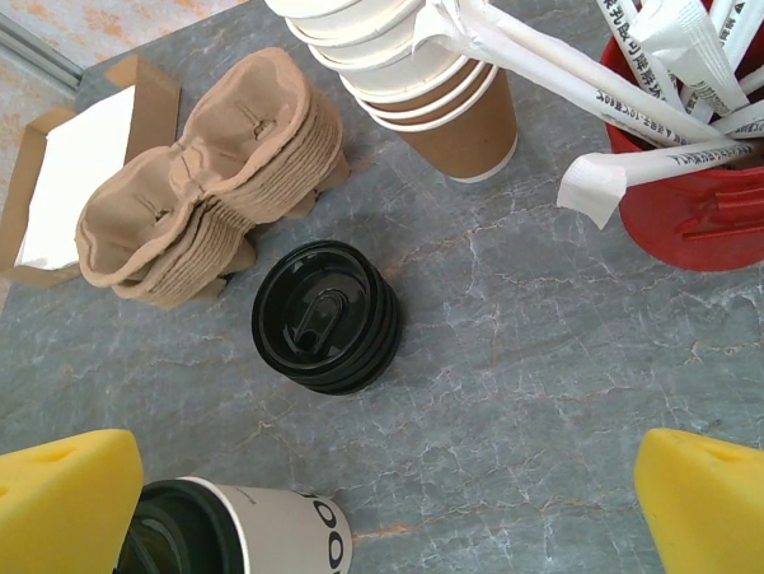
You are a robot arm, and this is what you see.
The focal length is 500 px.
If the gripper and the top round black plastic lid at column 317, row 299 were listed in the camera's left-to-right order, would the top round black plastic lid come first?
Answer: yes
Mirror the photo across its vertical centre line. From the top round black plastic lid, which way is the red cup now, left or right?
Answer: left
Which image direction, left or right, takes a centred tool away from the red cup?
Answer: left
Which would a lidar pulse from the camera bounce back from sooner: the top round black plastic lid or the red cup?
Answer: the red cup
